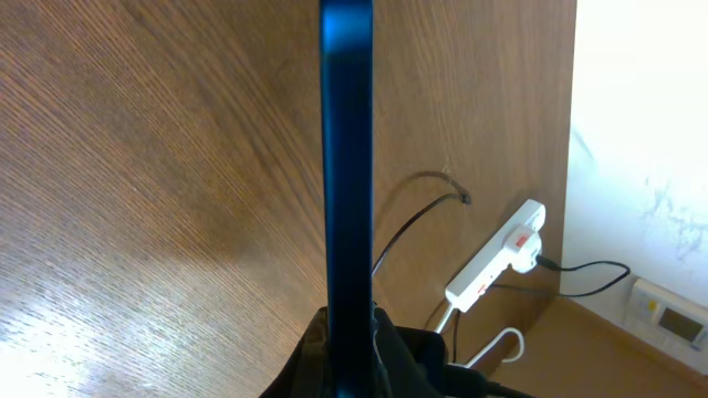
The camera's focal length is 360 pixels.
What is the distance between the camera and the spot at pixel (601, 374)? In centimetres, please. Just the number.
75.4
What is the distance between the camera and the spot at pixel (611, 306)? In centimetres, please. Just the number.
76.4
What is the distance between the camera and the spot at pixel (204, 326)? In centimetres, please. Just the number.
29.2
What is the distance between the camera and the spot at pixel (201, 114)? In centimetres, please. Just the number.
22.5
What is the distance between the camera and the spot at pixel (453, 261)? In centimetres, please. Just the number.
49.6
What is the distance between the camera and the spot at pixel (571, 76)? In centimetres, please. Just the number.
48.3
